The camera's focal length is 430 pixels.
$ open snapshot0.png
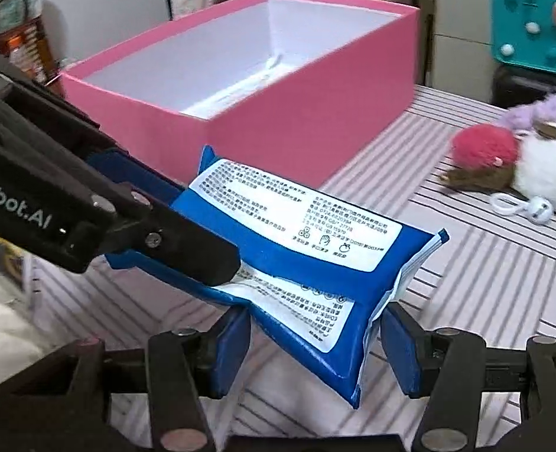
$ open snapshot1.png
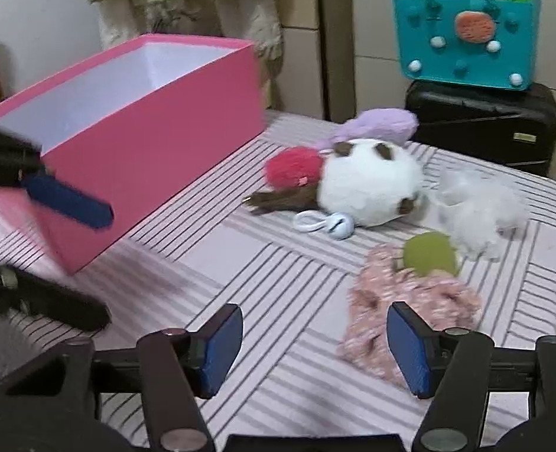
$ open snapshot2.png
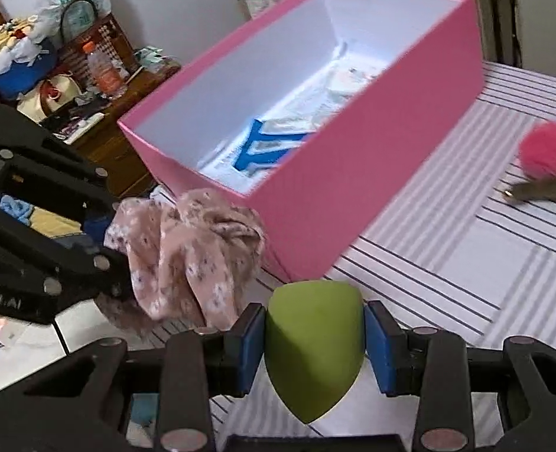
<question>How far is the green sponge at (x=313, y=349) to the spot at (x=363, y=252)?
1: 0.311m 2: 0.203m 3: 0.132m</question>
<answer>2</answer>
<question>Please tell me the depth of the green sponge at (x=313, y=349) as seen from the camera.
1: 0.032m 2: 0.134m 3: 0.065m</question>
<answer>2</answer>
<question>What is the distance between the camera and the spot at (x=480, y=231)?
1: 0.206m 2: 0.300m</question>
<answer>2</answer>
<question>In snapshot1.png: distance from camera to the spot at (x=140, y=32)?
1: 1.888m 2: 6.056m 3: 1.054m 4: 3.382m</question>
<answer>3</answer>
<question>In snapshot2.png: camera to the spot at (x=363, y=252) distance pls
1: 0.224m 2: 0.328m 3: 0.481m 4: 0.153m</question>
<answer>2</answer>
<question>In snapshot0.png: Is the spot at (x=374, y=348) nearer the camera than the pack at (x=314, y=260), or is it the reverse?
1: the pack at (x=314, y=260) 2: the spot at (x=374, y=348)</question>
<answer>1</answer>
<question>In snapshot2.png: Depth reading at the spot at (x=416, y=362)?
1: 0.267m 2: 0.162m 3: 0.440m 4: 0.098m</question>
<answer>4</answer>
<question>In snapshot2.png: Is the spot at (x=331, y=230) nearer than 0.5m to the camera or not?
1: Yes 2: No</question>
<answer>1</answer>
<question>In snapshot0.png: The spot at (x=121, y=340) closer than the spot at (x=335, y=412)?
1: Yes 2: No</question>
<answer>2</answer>
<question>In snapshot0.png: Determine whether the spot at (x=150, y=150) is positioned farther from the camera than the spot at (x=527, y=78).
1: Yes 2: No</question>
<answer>2</answer>
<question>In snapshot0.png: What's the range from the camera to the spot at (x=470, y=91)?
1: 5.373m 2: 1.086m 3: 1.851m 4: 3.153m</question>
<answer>2</answer>
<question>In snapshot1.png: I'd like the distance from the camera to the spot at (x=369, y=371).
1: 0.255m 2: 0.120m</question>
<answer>1</answer>
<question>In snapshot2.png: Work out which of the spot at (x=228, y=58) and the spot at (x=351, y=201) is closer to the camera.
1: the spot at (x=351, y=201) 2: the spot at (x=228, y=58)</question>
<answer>1</answer>
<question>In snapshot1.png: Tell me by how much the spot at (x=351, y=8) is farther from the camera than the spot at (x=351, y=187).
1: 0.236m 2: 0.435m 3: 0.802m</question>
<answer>3</answer>
